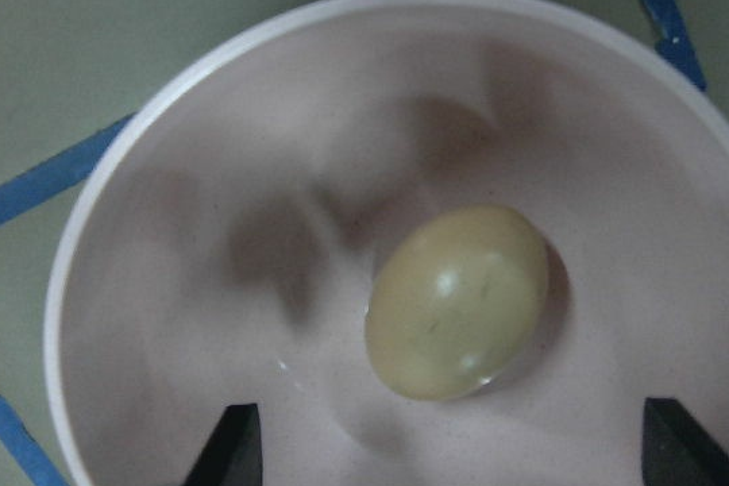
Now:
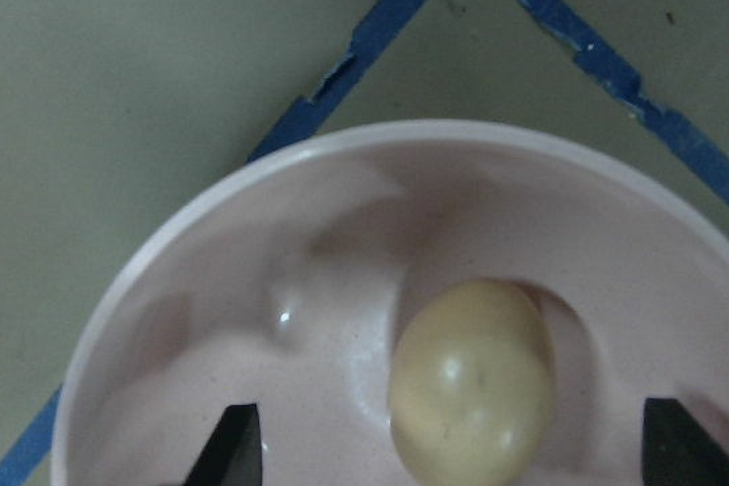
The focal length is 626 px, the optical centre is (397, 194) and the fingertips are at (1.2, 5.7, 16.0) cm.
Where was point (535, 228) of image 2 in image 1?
[568, 180]
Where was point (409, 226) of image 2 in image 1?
[450, 139]
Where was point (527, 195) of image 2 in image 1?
[574, 136]
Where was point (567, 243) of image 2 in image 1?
[594, 203]
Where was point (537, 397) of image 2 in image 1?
[522, 326]
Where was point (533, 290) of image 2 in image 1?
[542, 236]
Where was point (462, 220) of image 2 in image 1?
[501, 151]
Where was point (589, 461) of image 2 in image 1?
[524, 407]
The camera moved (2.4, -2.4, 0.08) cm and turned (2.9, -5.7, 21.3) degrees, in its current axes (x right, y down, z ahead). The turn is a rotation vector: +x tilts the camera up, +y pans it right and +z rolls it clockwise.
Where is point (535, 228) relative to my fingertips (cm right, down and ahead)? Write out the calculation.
In image 1: (568, 180)
Lens distortion: small
With the camera's turn undone = (568, 180) rotated by (-2.9, 5.7, -21.3) degrees = (623, 136)
Shift in y = 136 - 228 = -92 px
Pixels from centre = 136 - 194 = -58 px
Depth = (focal length · move down - pixels from centre · move ahead) / shift = (626 · (-2.4) - (-58) · 0.08) / (-92) = (-1502.4 - (-4.64)) / (-92) = -1497.76 / (-92) = 16.3 cm
Right of the camera = (x - centre x) · depth / focal length = (535 - 397) · 16.3 / 626 = 3.6 cm
Down from the camera = (y - centre y) · depth / focal length = (228 - 194) · 16.3 / 626 = 0.9 cm
Offset = (right, down, depth) - fingertips = (3.6, 0.9, 16.3) - (1.2, 5.7, 16.0) = (2.4, -4.8, 0.3) cm
Is that point where the fingertips would close? no
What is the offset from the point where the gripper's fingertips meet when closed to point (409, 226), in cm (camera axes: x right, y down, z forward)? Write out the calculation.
In image 1: (450, 139)
Lens distortion: small
With the camera's turn undone = (450, 139) rotated by (-2.9, 5.7, -21.3) degrees = (494, 143)
Shift in x = 494 - 409 = 85 px
Pixels from centre = 494 - 397 = 97 px
Depth = (focal length · move right - pixels from centre · move ahead) / shift = (626 · 2.4 - 97 · 0.08) / 85 = (1502.4 - 7.76) / 85 = 1494.64 / 85 = 17.6 cm
Right of the camera = (x - centre x) · depth / focal length = (409 - 397) · 17.6 / 626 = 0.3 cm
Down from the camera = (y - centre y) · depth / focal length = (226 - 194) · 17.6 / 626 = 0.9 cm
Offset = (right, down, depth) - fingertips = (0.3, 0.9, 17.6) - (1.2, 5.7, 16.0) = (-0.9, -4.8, 1.6) cm
Is that point where the fingertips would close? no
